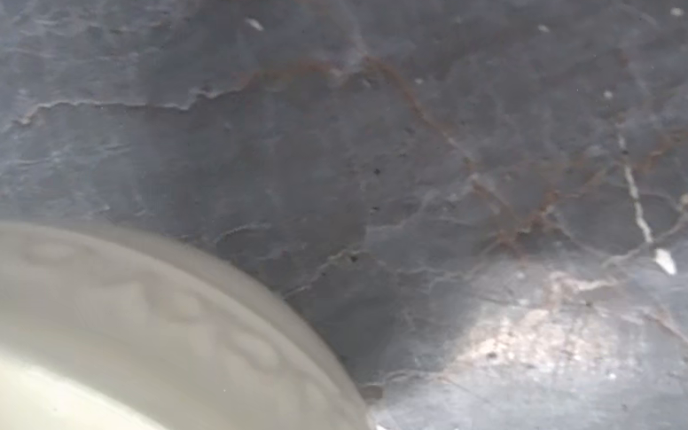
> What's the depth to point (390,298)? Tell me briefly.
Measured from the camera, point (390,298) is 14.8 centimetres away.
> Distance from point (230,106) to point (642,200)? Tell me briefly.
The estimated distance from point (230,106) to point (642,200) is 9.6 centimetres.
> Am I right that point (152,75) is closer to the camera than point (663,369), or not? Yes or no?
no
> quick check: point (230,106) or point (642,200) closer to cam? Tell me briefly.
Of point (230,106) and point (642,200), the camera is closer to point (642,200).
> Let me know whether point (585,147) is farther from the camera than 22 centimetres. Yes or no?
no
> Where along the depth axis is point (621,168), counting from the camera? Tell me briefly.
From the lens, point (621,168) is about 12.1 centimetres away.
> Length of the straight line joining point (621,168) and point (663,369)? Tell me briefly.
The direct distance between point (621,168) and point (663,369) works out to 4.6 centimetres.
